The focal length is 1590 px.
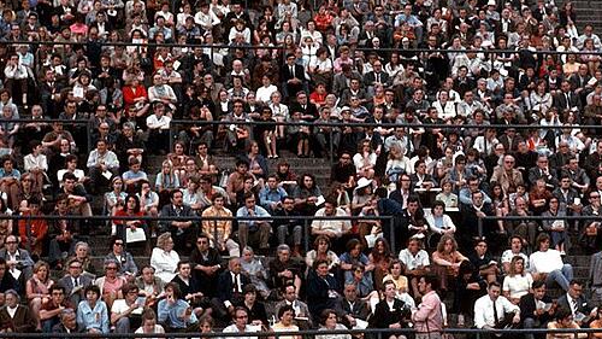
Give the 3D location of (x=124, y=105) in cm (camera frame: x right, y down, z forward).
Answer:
(-289, -105, 2624)

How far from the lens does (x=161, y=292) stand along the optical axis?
20991mm

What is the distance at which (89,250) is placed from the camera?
884 inches

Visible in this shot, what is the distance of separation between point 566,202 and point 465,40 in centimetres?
622

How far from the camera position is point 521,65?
96.9 feet

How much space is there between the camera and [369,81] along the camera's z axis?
2831 centimetres

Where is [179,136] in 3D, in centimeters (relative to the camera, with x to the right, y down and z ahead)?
(-192, -52, 2533)

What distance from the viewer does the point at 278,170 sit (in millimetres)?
24588

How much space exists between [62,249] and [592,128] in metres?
9.59

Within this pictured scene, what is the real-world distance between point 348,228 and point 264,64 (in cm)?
551

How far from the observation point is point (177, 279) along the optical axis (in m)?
21.2

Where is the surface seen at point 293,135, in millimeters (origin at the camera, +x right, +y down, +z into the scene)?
(-127, -553, 26128)

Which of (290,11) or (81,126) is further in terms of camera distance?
(290,11)

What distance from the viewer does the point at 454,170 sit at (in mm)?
24667

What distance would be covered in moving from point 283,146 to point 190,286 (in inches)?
213

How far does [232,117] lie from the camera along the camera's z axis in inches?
1023

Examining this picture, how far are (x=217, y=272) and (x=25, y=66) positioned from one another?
22.2 ft

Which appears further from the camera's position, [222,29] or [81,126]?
[222,29]

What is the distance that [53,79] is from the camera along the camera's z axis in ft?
86.4

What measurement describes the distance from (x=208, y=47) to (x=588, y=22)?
9.11 meters
